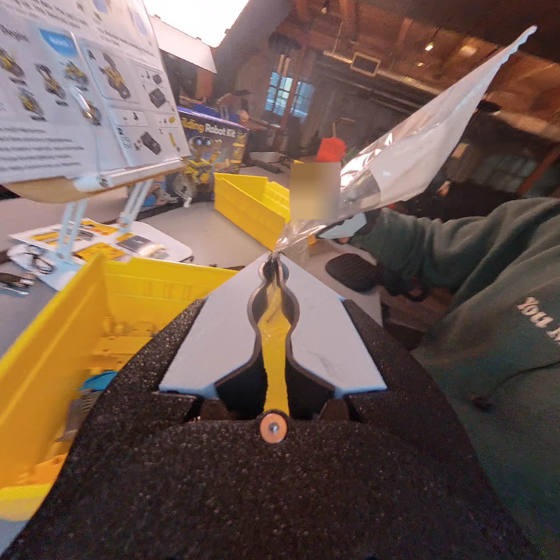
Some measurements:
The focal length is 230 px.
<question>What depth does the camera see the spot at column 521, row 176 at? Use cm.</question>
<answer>476.9 cm</answer>
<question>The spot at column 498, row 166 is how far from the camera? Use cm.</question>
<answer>478.2 cm</answer>
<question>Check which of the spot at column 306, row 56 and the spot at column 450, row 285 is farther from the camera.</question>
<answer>The spot at column 306, row 56</answer>
